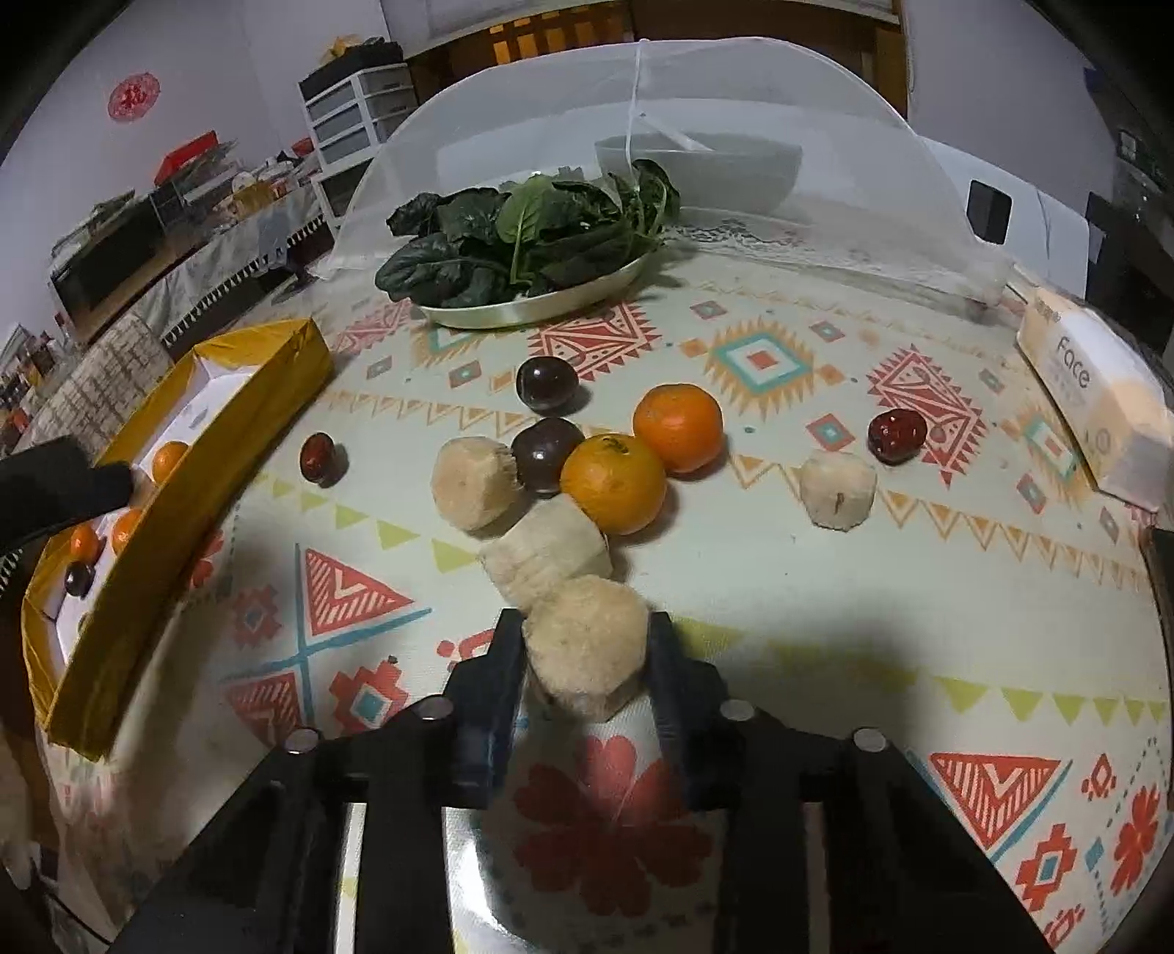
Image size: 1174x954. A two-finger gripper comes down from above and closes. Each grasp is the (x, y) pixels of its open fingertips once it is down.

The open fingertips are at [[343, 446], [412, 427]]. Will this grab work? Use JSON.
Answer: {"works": false, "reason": "finger_hits_object"}

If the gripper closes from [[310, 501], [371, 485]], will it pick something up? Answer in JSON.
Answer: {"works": false, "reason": "misses"}

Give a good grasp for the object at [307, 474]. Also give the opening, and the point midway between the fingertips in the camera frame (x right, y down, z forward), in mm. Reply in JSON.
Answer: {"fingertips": [[295, 476], [358, 454]], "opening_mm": 40, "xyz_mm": [-126, -20, 197]}

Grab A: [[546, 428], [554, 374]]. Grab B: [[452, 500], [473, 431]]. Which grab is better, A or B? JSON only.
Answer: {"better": "A", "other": "misses"}

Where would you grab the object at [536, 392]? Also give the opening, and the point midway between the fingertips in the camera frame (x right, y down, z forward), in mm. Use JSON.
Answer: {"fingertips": [[485, 393], [627, 398]], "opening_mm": 67, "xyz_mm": [-12, -50, 195]}

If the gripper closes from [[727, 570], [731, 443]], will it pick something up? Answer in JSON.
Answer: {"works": false, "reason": "misses"}

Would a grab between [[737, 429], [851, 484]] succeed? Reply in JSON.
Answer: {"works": false, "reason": "finger_hits_object"}

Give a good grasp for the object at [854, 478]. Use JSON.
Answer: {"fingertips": [[772, 470], [892, 529]]}

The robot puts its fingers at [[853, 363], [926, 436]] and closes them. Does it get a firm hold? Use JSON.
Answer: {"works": false, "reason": "slips"}

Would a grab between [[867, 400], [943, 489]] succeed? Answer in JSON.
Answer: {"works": true}

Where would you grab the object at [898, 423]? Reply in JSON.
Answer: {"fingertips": [[868, 413], [924, 480]]}

